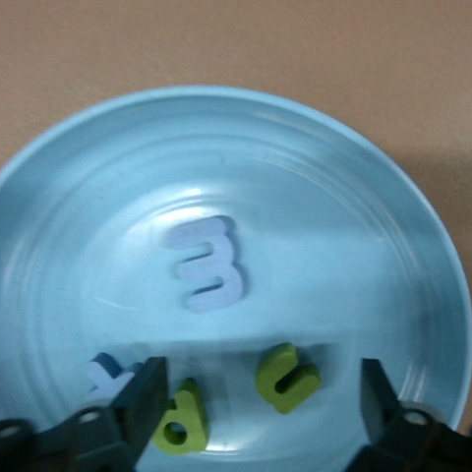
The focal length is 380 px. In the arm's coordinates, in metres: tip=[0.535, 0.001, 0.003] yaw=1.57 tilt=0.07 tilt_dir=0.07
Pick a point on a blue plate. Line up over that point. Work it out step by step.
Blue plate: pixel (346, 265)
Spot straight below the gripper: (263, 384)
Error right in the picture ~ 0.036 m
Error up in the picture ~ 0.052 m
Picture right, in the arm's axes = (cos(yaw), sin(yaw)) = (cos(1.57), sin(1.57)) = (0.001, 1.000)
Picture up, in the arm's axes = (-sin(yaw), cos(yaw)) = (-1.000, 0.001)
Move = error right * picture right + error up * picture up = 0.036 * (0.001, 1.000) + 0.052 * (-1.000, 0.001) = (-0.052, 0.036) m
Target = tip + move = (0.535, 0.001) + (-0.052, 0.036) = (0.483, 0.037) m
Length of the move = sqrt((-0.052)**2 + 0.036**2) = 0.063 m
Lined up already (within 0.02 m)? 0.063 >= 0.02, so no
